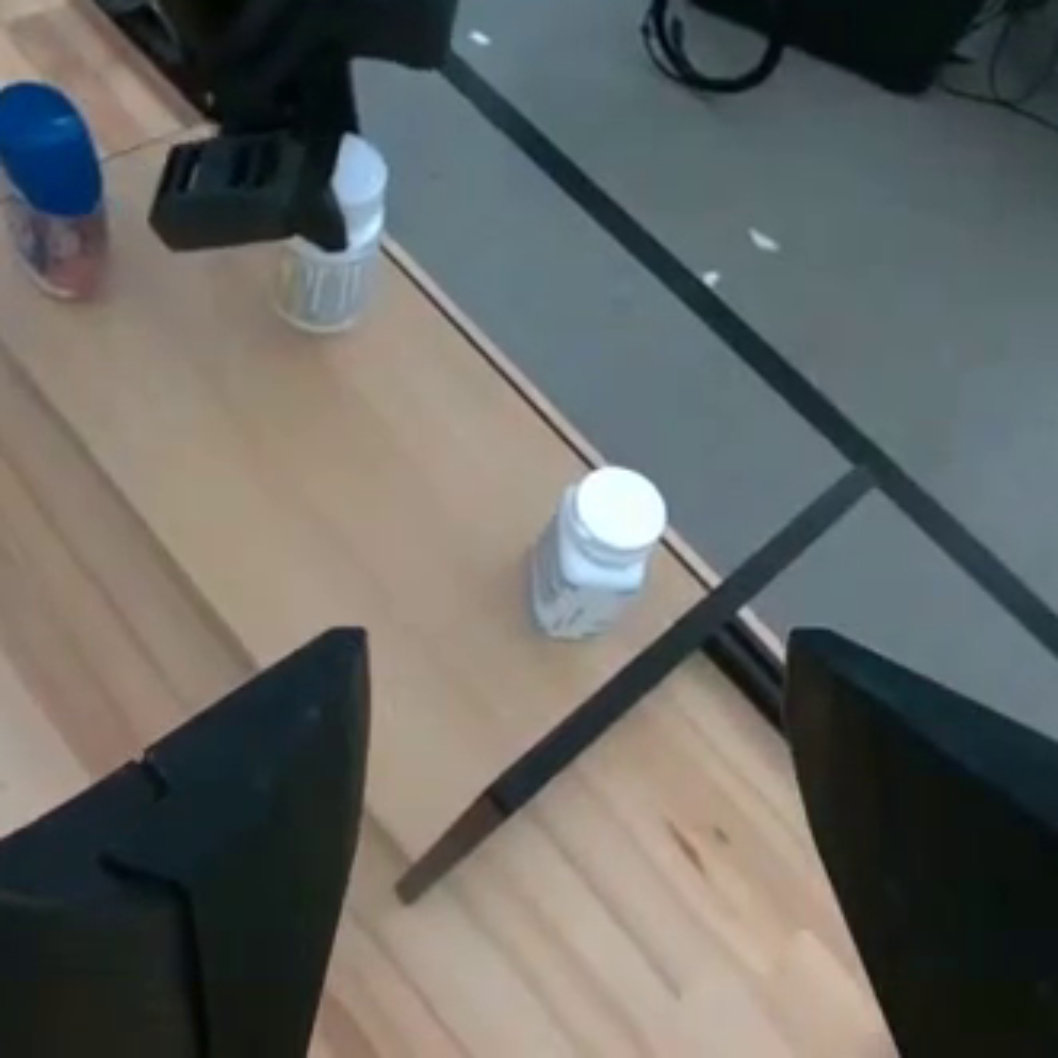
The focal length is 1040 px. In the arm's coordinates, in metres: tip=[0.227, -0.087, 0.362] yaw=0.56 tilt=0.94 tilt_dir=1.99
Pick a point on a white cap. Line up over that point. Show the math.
White cap: pixel (621, 513)
Where the gripper would land: (340, 1024)
Error right in the picture: about 0.091 m
Error up in the picture: about 0.178 m
Picture right, in the arm's axes = (cos(yaw), sin(yaw)) = (cos(0.56), sin(0.56)) = (0.847, 0.531)
Picture up, in the arm's axes = (-sin(yaw), cos(yaw)) = (-0.531, 0.847)
Move = error right * picture right + error up * picture up = 0.091 * (0.847, 0.531) + 0.178 * (-0.531, 0.847) = (-0.017, 0.199) m
New position = tip + move = (0.227, -0.087) + (-0.017, 0.199) = (0.210, 0.112) m
Length of the move = sqrt((-0.017)^2 + 0.199^2) = 0.200 m
Lined up before the move (within 0.02 m)? 0.200 >= 0.02, so no
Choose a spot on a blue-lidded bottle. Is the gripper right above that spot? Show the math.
Blue-lidded bottle: pixel (39, 145)
Where the gripper would land: (340, 1024)
Error right in the picture: about -0.166 m
Error up in the picture: about 0.322 m
Picture right, in the arm's axes = (cos(yaw), sin(yaw)) = (cos(0.56), sin(0.56)) = (0.847, 0.531)
Picture up, in the arm's axes = (-sin(yaw), cos(yaw)) = (-0.531, 0.847)
Move = error right * picture right + error up * picture up = -0.166 * (0.847, 0.531) + 0.322 * (-0.531, 0.847) = (-0.312, 0.185) m
New position = tip + move = (0.227, -0.087) + (-0.312, 0.185) = (-0.085, 0.098) m
Length of the move = sqrt((-0.312)^2 + 0.185^2) = 0.363 m
Lined up (within 0.02 m)? 0.363 >= 0.02, so no
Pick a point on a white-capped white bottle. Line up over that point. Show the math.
White-capped white bottle: pixel (324, 276)
Where the gripper would land: (340, 1024)
Error right in the picture: about -0.040 m
Error up in the picture: about 0.302 m
Picture right, in the arm's axes = (cos(yaw), sin(yaw)) = (cos(0.56), sin(0.56)) = (0.847, 0.531)
Picture up, in the arm's axes = (-sin(yaw), cos(yaw)) = (-0.531, 0.847)
Move = error right * picture right + error up * picture up = -0.040 * (0.847, 0.531) + 0.302 * (-0.531, 0.847) = (-0.194, 0.235) m
New position = tip + move = (0.227, -0.087) + (-0.194, 0.235) = (0.033, 0.148) m
Length of the move = sqrt((-0.194)^2 + 0.235^2) = 0.305 m
Lined up before the move (within 0.02 m)? 0.305 >= 0.02, so no
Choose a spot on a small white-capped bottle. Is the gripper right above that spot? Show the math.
Small white-capped bottle: pixel (586, 567)
Where the gripper would land: (340, 1024)
Error right in the picture: about 0.081 m
Error up in the picture: about 0.163 m
Picture right, in the arm's axes = (cos(yaw), sin(yaw)) = (cos(0.56), sin(0.56)) = (0.847, 0.531)
Picture up, in the arm's axes = (-sin(yaw), cos(yaw)) = (-0.531, 0.847)
Move = error right * picture right + error up * picture up = 0.081 * (0.847, 0.531) + 0.163 * (-0.531, 0.847) = (-0.018, 0.181) m
New position = tip + move = (0.227, -0.087) + (-0.018, 0.181) = (0.209, 0.094) m
Length of the move = sqrt((-0.018)^2 + 0.181^2) = 0.182 m
Lined up (within 0.02 m)? 0.182 >= 0.02, so no
